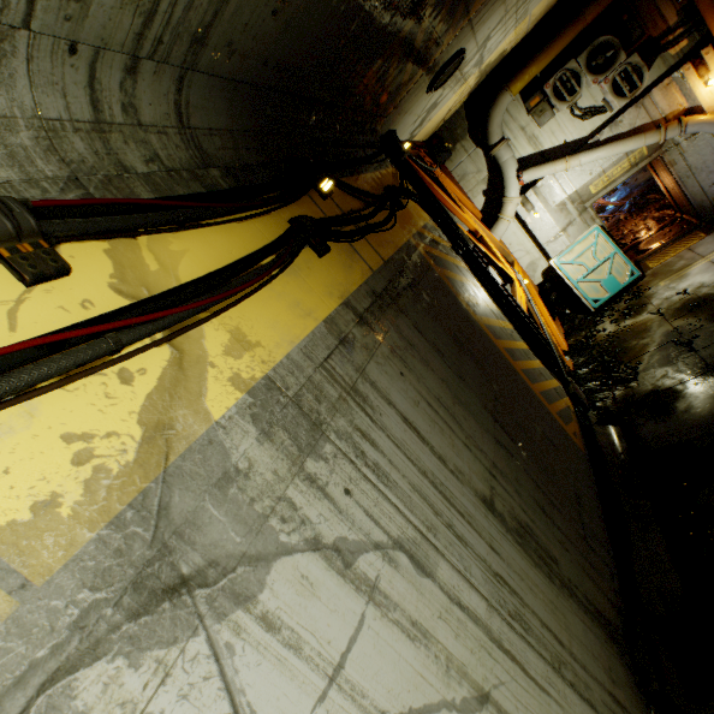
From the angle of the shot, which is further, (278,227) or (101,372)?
(278,227)

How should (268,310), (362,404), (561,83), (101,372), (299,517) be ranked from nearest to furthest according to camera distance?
1. (101,372)
2. (299,517)
3. (268,310)
4. (362,404)
5. (561,83)

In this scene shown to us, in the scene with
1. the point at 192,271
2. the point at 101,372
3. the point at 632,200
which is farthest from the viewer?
the point at 632,200

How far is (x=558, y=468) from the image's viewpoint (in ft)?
15.9

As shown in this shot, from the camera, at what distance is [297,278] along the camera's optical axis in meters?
2.96

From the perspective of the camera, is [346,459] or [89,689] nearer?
[89,689]

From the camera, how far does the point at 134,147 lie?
2.40 metres

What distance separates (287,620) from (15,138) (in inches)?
97.1

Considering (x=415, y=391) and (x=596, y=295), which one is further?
(x=596, y=295)

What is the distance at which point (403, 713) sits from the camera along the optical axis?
5.54 feet

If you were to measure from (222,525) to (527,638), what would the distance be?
236 centimetres

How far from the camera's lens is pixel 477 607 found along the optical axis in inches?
94.6

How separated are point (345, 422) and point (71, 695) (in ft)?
5.44

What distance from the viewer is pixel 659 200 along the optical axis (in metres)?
14.2

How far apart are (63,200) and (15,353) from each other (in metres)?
0.83

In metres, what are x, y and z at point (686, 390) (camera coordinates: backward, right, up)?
(-6.85, 6.03, -0.61)

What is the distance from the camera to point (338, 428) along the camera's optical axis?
7.83 ft

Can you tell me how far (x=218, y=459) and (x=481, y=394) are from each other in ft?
10.8

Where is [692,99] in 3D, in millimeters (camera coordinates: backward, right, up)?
(-9345, 8195, 6263)

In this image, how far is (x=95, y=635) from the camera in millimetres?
1164

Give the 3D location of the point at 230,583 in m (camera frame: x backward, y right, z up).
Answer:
(-1.49, -0.49, -0.89)

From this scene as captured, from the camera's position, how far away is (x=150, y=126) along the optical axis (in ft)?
8.26

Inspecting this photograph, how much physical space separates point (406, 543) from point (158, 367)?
1.69 m
